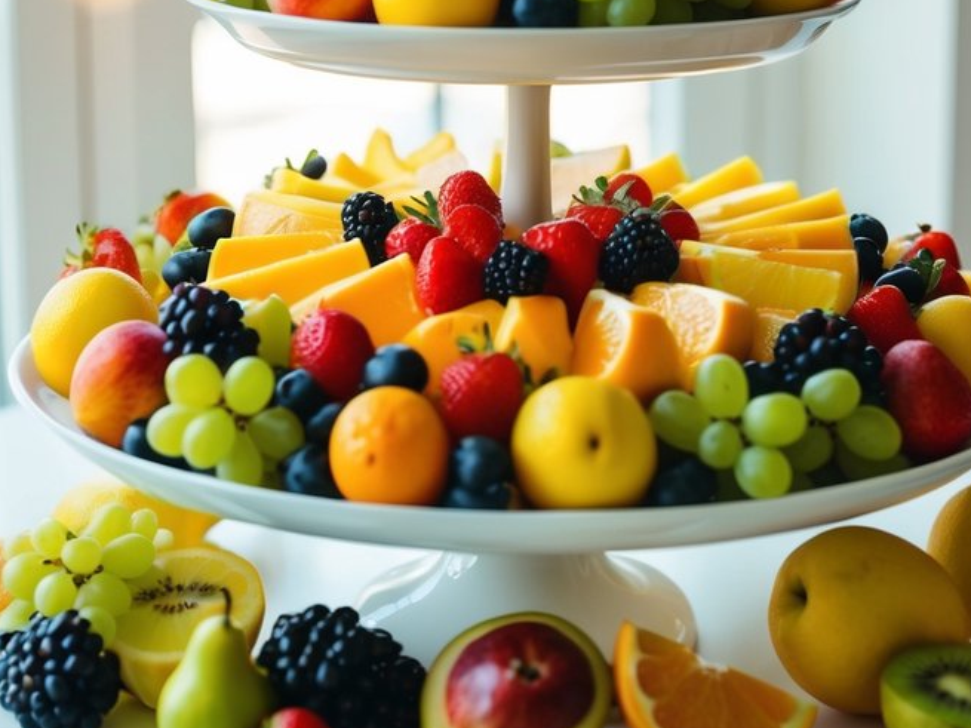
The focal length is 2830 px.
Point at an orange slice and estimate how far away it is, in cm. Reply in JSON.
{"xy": [703, 707], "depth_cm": 109.6}
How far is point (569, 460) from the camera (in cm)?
104.7
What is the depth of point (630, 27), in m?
1.093
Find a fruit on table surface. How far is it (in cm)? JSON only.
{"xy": [512, 706], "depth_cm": 106.2}
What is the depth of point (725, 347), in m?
1.113
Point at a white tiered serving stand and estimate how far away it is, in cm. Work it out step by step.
Position in the image: (522, 538)
Edges: (515, 611), (529, 34)
Size in pixels = √((529 − 515)² + (611 − 34)²) = 577 px
Physical size ≈ 22.6 cm
Depth = focal length × physical size ÷ size in pixels = 2830 × 22.6 ÷ 577 = 110.8 cm
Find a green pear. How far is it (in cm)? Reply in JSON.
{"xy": [212, 699], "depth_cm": 107.3}
